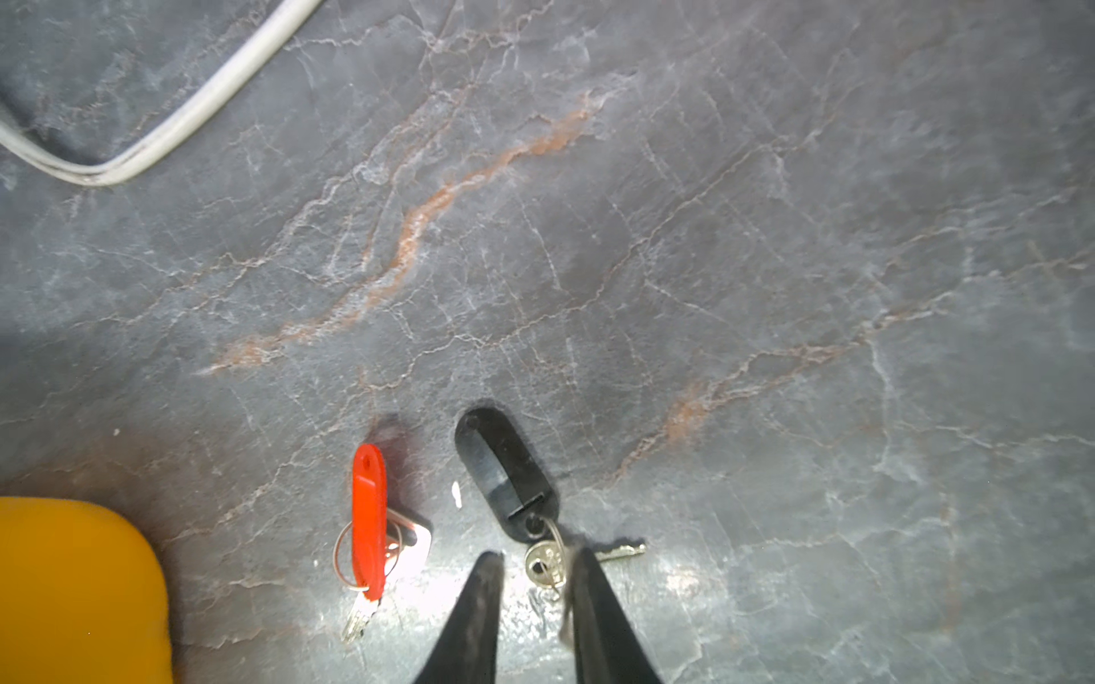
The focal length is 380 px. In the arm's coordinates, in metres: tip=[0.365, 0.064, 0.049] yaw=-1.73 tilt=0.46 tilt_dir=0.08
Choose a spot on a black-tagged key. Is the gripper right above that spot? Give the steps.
Black-tagged key: pixel (503, 473)
Going straight down, the gripper lands at: (551, 496)
Gap right in the picture ≈ -0.016 m
Gap up in the picture ≈ 0.007 m
Picture right, in the arm's axes = (cos(yaw), sin(yaw)) = (cos(-1.73), sin(-1.73)) = (-0.159, -0.987)
Picture up, in the arm's axes = (-sin(yaw), cos(yaw)) = (0.987, -0.159)
Move = gap right * picture right + gap up * picture up = -0.016 * (-0.159, -0.987) + 0.007 * (0.987, -0.159) = (0.009, 0.015) m
New position = tip + move = (0.365, 0.064) + (0.009, 0.015) = (0.374, 0.079) m
Distance to move = sqrt(0.009^2 + 0.015^2) = 0.017 m
Lined up (within 0.02 m)? 0.017 < 0.02, so yes
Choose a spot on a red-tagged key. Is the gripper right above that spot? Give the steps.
Red-tagged key: pixel (368, 514)
Going straight down, the gripper lands at: (551, 496)
Gap right in the picture ≈ -0.061 m
Gap up in the picture ≈ -0.006 m
Picture right, in the arm's axes = (cos(yaw), sin(yaw)) = (cos(-1.73), sin(-1.73)) = (-0.159, -0.987)
Picture up, in the arm's axes = (-sin(yaw), cos(yaw)) = (0.987, -0.159)
Move = gap right * picture right + gap up * picture up = -0.061 * (-0.159, -0.987) + (-0.006) * (0.987, -0.159) = (0.004, 0.061) m
New position = tip + move = (0.365, 0.064) + (0.004, 0.061) = (0.369, 0.125) m
Distance to move = sqrt(0.004^2 + 0.061^2) = 0.061 m
Lined up (within 0.02 m)? 0.061 >= 0.02, so no
